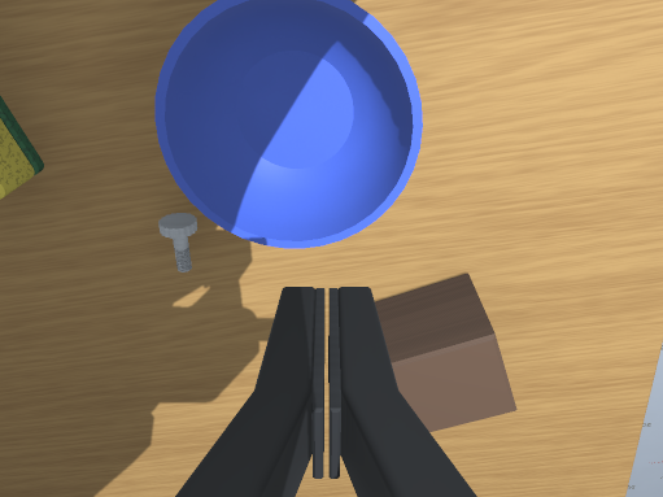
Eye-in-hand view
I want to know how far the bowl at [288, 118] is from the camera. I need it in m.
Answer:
0.172m
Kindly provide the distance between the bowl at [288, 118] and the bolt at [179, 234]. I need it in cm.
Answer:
6.1cm
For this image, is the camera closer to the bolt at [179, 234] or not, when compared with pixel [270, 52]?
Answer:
no
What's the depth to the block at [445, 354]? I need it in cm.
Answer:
17.7cm
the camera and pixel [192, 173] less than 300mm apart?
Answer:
yes
